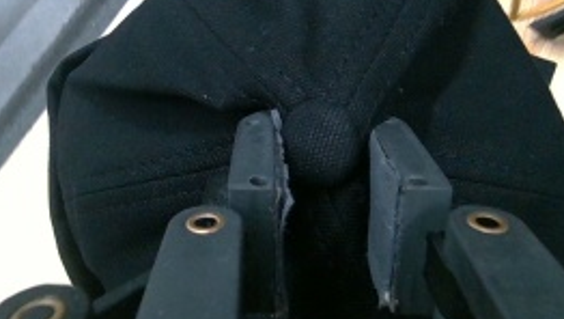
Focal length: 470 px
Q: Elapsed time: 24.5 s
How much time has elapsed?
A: 24.5 seconds
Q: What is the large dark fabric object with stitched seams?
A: It is a dark cap.
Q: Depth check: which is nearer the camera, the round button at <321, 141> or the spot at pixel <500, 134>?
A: The round button at <321, 141>
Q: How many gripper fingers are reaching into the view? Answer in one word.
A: Two
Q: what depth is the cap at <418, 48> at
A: 0.118 m
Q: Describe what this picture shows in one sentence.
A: A dark gripper with its jaws open is positioned around the button on top of a dark cap lying on a pale surface.
